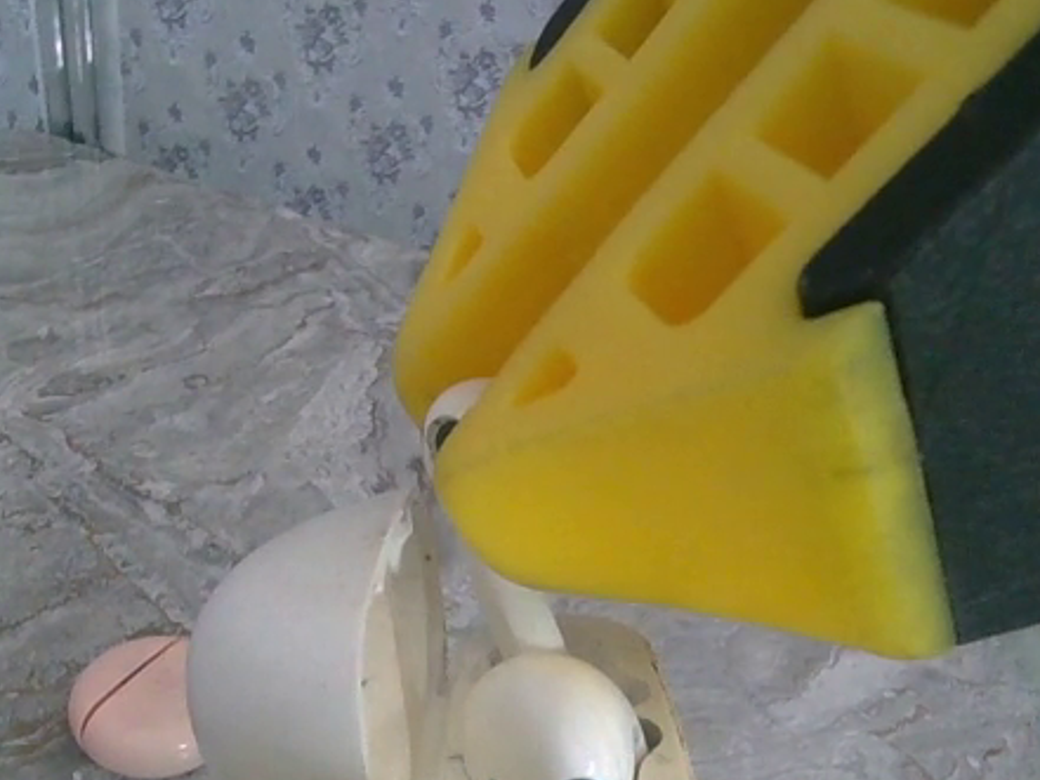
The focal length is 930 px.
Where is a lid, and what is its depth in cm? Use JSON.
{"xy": [314, 663], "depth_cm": 6.0}
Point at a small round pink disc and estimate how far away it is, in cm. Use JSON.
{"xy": [126, 710], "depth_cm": 27.6}
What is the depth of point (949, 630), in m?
0.05
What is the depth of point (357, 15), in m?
0.62
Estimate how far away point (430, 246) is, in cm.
69.7
